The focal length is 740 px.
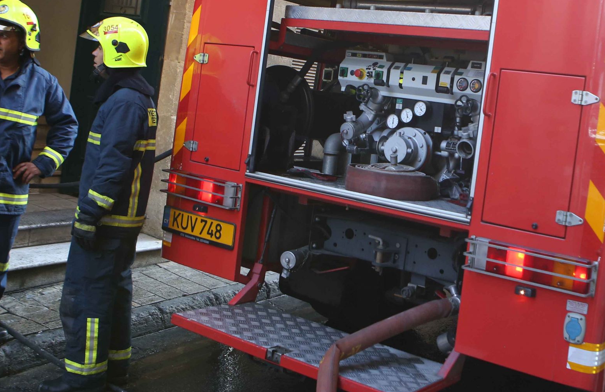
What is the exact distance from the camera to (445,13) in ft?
12.7

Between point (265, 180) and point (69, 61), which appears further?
point (69, 61)

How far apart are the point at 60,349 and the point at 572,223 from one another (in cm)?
309

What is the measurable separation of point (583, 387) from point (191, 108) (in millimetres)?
2564

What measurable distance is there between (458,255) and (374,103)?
3.49 ft

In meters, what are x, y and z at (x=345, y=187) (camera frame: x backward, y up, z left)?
(-3.88, 0.05, -0.23)

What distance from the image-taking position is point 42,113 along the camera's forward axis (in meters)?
4.43

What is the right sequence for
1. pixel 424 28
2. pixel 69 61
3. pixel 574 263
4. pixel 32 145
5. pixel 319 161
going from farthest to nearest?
pixel 69 61
pixel 319 161
pixel 32 145
pixel 424 28
pixel 574 263

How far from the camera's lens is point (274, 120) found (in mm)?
4442

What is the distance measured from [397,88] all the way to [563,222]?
1.43m

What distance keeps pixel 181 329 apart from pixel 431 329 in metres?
1.88

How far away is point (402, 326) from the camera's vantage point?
342 cm

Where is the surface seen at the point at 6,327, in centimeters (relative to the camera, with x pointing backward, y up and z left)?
(-432, -74, 167)

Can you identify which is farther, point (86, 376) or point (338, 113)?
point (338, 113)

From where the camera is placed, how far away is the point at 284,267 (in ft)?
13.8

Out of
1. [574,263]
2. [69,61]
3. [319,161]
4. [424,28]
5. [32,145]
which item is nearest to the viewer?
[574,263]

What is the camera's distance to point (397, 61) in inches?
165

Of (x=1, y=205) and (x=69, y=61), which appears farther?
(x=69, y=61)

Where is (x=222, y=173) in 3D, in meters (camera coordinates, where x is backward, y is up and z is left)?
(-4.16, 0.13, 0.44)

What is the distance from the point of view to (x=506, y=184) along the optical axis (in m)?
3.12

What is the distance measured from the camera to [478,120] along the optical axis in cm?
349

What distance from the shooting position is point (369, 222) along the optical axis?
4.02 metres

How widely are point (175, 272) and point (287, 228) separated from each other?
2139 mm
